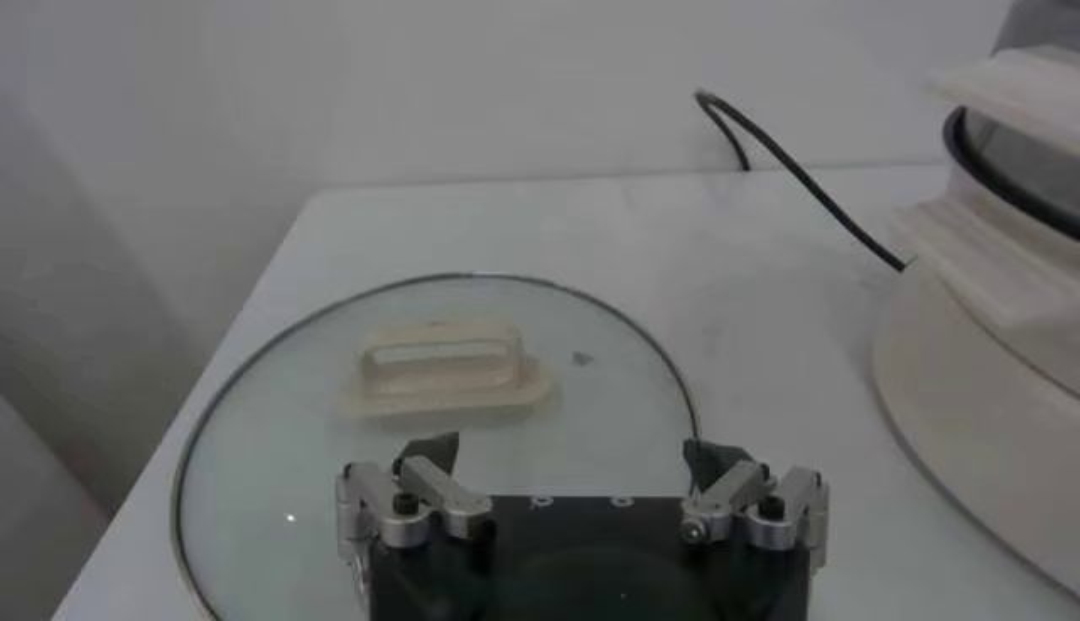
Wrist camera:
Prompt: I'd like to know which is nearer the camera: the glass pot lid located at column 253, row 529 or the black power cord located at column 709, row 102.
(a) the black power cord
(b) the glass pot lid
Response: (b)

